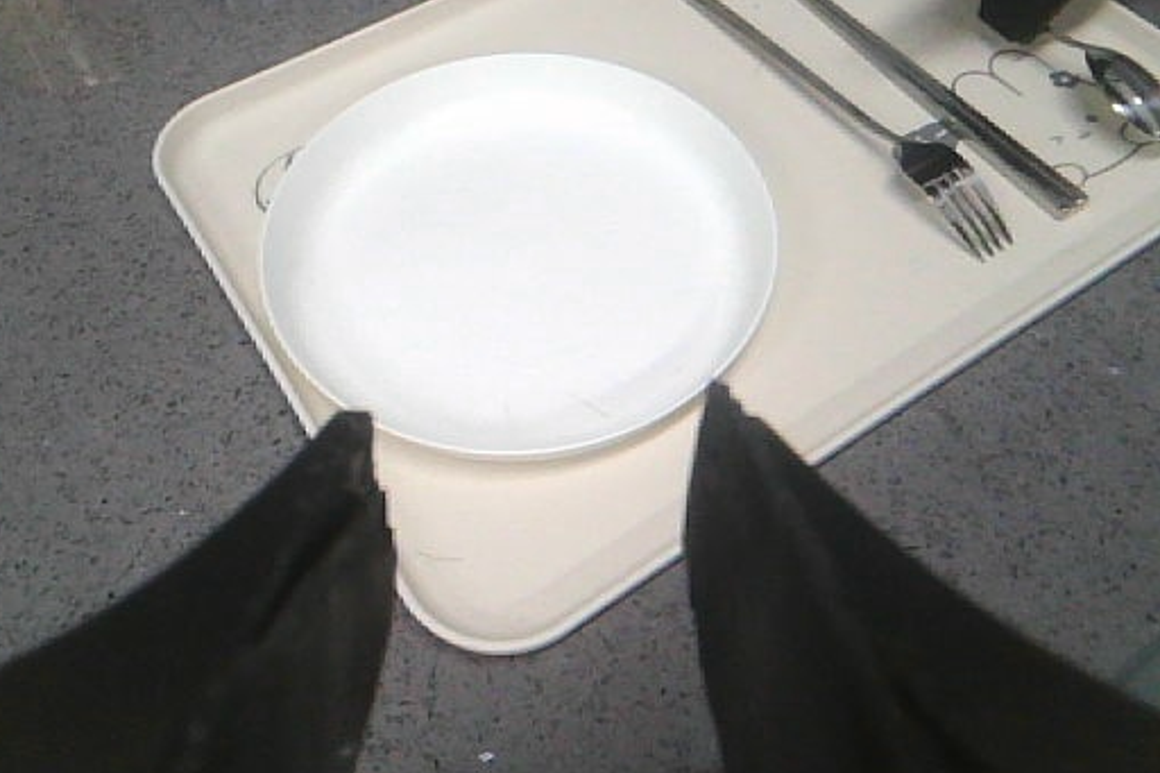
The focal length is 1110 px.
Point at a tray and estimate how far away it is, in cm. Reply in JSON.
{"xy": [513, 547], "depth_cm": 33.9}
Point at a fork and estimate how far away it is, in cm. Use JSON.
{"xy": [932, 162], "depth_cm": 41.3}
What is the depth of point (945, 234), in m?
0.410
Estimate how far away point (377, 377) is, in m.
0.373
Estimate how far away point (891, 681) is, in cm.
7.2
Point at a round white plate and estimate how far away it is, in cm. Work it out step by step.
Location: (524, 245)
Endpoints: (263, 256), (775, 256)
Apparent size = 775 - 263 = 512 px
Actual size ≈ 18.1 cm
Depth = focal length * actual size / apparent size = 1110 * 18.1 / 512 = 39.2 cm
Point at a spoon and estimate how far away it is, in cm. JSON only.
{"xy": [1143, 103], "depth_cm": 43.5}
